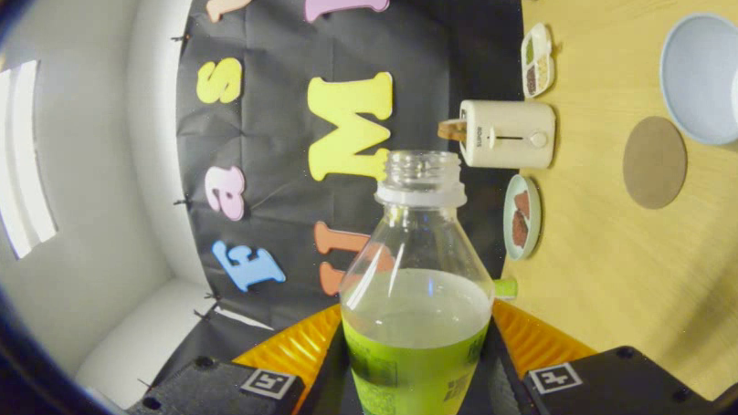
Is there a light wooden table in view? True or false?
True

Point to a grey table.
No grey table in this image

Which is more close to camera, the spot at [358, 55] or the spot at [496, 152]?
The spot at [496, 152]

